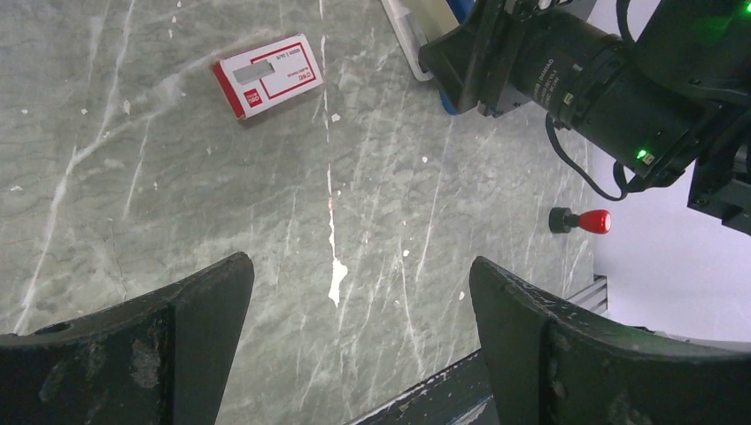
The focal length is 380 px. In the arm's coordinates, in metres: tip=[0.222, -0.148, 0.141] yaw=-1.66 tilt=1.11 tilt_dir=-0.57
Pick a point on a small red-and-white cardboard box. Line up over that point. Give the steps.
Small red-and-white cardboard box: pixel (272, 73)
Going straight down, the gripper lands at: (222, 243)
Gap right in the picture ~ 0.022 m
Gap up in the picture ~ 0.113 m
Picture right, in the arm's axes = (cos(yaw), sin(yaw)) = (cos(-1.66), sin(-1.66)) = (-0.089, -0.996)
Picture up, in the arm's axes = (-sin(yaw), cos(yaw)) = (0.996, -0.089)
Move = gap right * picture right + gap up * picture up = 0.022 * (-0.089, -0.996) + 0.113 * (0.996, -0.089) = (0.111, -0.032) m
New position = tip + move = (0.222, -0.148) + (0.111, -0.032) = (0.333, -0.180) m
Length of the move = sqrt(0.111**2 + (-0.032)**2) = 0.116 m
Lined up before the move (within 0.02 m)? 0.116 >= 0.02, so no
